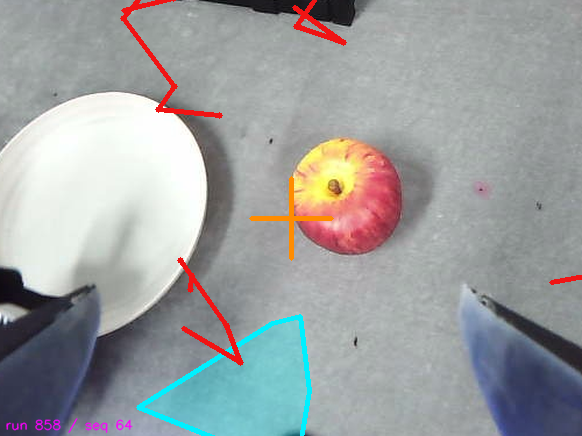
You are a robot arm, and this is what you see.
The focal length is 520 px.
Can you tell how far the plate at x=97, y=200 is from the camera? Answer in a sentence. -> The depth of the plate at x=97, y=200 is 16.8 inches.
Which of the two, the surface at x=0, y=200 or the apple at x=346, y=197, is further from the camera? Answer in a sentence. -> Looking at the surface at x=0, y=200 and the apple at x=346, y=197, the one further back is the surface at x=0, y=200.
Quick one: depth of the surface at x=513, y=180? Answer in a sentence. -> The surface at x=513, y=180 lies at roughly 13.9 inches from the camera.
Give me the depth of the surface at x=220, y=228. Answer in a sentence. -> The surface at x=220, y=228 lies at roughly 15.5 inches from the camera.
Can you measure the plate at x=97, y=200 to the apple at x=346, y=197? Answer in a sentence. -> Measured in 3D, the distance from the plate at x=97, y=200 to the apple at x=346, y=197 is 8.8 inches.
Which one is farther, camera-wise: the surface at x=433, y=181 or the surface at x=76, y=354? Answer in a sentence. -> Out of the surface at x=433, y=181 and the surface at x=76, y=354, the one further from the camera is the surface at x=433, y=181.
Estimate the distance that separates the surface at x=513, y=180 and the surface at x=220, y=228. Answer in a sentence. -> The surface at x=513, y=180 and the surface at x=220, y=228 sit about 8.2 inches from each other.
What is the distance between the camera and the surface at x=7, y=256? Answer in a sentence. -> The estimated depth of the surface at x=7, y=256 from the camera is 16.8 inches.
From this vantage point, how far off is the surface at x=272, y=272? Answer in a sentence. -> The depth of the surface at x=272, y=272 is 14.7 inches.
